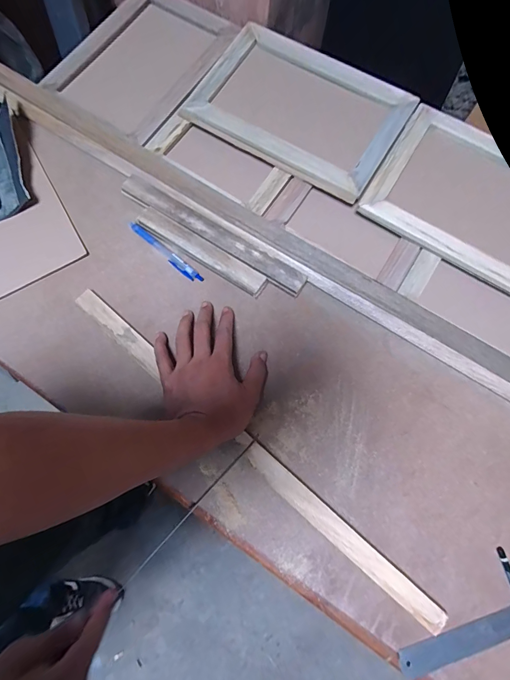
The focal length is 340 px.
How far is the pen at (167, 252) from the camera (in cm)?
47.5
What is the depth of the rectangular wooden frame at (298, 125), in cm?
50.0
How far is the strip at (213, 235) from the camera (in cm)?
47.0
